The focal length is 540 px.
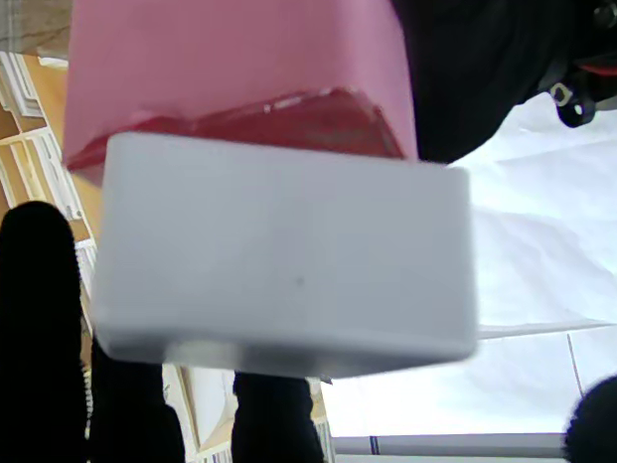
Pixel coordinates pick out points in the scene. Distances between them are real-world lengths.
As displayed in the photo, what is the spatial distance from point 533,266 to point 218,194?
176.7 centimetres

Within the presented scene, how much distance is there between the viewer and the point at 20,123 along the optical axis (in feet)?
1.624

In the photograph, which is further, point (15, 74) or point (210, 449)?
point (210, 449)

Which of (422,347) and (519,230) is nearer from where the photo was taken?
(422,347)

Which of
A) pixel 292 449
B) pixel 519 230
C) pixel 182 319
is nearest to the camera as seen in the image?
pixel 182 319

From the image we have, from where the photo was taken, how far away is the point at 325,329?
2.69 inches

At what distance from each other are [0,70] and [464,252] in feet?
1.847

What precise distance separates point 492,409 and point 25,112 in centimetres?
162.7

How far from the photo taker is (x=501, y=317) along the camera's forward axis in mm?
1747

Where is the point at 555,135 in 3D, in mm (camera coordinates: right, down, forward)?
(633, -254, 1675)

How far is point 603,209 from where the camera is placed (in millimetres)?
1683

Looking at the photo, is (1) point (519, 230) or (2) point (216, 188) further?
(1) point (519, 230)

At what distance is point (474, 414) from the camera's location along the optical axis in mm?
1775

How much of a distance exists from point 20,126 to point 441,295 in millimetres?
531

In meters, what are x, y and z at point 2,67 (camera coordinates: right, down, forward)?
(-0.310, -0.171, 0.502)

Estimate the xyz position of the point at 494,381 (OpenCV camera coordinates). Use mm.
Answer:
(516, 438, 1757)

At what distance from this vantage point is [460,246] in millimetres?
73

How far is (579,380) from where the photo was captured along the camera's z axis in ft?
5.665

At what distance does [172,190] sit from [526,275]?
5.810 feet

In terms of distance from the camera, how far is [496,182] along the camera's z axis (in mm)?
1710

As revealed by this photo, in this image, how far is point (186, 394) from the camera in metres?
0.617

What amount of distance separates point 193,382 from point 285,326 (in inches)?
23.99

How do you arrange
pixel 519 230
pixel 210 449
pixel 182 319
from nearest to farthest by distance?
1. pixel 182 319
2. pixel 210 449
3. pixel 519 230
